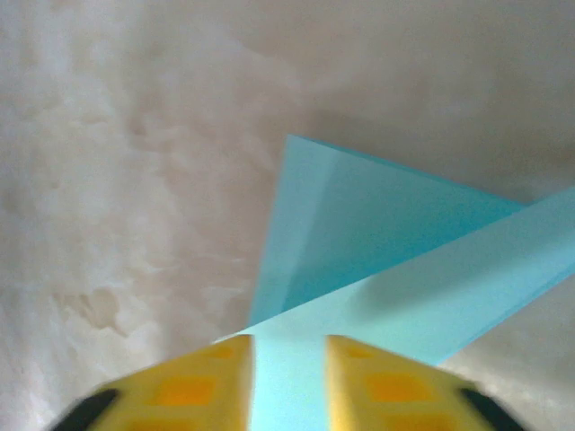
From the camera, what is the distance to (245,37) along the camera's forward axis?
4.65 inches

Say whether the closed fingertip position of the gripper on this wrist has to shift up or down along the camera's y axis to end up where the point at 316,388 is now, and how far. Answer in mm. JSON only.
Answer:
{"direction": "down", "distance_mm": 25}

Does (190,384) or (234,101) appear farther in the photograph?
(234,101)

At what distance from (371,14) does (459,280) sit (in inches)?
2.96

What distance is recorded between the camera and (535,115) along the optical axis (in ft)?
0.265

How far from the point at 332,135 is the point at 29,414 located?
13.85 inches

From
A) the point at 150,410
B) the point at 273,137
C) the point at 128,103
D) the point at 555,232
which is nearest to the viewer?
the point at 150,410

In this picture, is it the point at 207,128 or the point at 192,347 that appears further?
the point at 192,347

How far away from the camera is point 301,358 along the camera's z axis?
125 millimetres

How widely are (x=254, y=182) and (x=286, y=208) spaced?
0.051ft

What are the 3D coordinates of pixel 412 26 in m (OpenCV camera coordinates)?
(0.032, -0.050, 0.091)

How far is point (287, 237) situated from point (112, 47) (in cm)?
11.8

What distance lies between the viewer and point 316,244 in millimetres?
117

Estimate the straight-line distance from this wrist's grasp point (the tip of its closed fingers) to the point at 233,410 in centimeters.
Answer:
3.0

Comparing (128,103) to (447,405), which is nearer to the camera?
(447,405)

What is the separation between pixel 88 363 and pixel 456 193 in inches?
9.24

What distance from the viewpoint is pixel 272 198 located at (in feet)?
0.407

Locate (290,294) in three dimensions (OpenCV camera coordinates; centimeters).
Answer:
(0.1, 2.7, 12.5)

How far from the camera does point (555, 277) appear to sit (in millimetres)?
83

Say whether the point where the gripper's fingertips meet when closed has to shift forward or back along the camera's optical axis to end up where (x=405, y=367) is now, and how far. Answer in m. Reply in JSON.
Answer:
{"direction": "back", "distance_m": 0.021}

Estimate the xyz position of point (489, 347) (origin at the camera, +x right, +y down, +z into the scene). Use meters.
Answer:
(0.055, 0.035, 0.095)

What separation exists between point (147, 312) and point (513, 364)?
15.5 centimetres

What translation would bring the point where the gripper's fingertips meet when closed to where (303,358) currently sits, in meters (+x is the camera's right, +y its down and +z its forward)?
(0.005, 0.014, 0.031)

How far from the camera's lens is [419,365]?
7.3 cm

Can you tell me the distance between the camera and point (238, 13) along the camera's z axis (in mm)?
118

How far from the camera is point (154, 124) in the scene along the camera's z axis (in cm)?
15.0

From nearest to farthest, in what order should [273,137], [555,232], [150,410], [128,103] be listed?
[150,410], [555,232], [273,137], [128,103]
